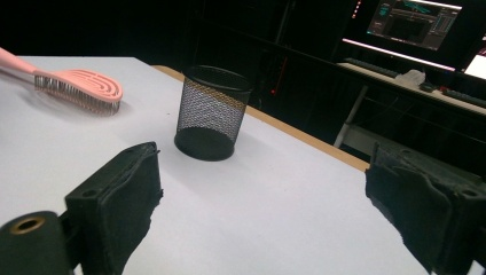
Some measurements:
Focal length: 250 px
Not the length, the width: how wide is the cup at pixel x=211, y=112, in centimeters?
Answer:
about 7.7cm
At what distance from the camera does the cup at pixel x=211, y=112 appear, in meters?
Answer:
about 0.286m
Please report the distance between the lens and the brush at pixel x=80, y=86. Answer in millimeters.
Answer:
about 326mm
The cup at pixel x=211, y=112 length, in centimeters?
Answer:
about 12.6cm
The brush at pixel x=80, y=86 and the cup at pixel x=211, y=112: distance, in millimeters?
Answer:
about 186mm
